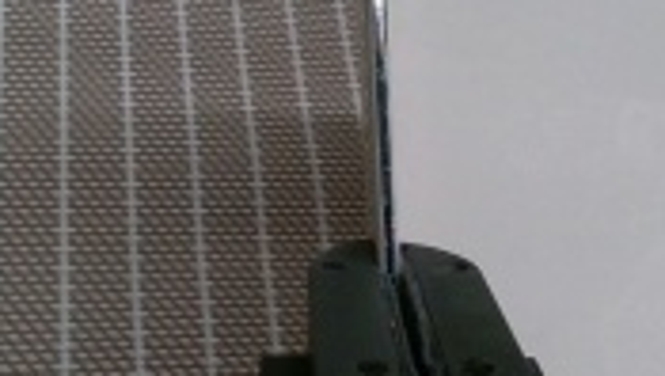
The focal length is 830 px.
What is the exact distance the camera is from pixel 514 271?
0.438ft

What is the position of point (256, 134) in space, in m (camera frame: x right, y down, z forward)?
(-0.016, -0.011, 0.177)

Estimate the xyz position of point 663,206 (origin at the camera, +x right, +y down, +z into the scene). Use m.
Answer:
(0.060, 0.004, 0.151)

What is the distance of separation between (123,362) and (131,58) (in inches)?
2.68

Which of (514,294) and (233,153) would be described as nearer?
(514,294)

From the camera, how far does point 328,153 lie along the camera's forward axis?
17.9 cm

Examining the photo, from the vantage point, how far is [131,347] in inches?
5.75

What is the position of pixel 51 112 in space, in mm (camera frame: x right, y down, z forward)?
(-56, -15, 166)

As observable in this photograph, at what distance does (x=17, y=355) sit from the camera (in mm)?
140

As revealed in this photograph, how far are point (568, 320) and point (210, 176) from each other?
76 millimetres

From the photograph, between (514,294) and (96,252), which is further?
(96,252)

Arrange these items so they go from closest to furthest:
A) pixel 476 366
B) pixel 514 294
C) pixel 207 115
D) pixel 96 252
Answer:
pixel 476 366
pixel 514 294
pixel 96 252
pixel 207 115

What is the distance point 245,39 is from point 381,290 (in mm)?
111

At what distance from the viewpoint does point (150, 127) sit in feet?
0.560

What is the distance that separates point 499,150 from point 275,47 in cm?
6.9

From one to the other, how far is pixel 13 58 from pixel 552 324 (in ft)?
0.389

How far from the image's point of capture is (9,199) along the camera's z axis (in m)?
0.154

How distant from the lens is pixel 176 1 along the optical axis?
7.48 inches

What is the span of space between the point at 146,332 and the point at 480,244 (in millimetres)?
62

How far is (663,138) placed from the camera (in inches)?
6.19

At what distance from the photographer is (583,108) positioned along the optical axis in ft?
0.501

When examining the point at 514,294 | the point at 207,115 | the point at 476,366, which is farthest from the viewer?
the point at 207,115

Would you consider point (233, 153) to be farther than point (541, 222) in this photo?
Yes
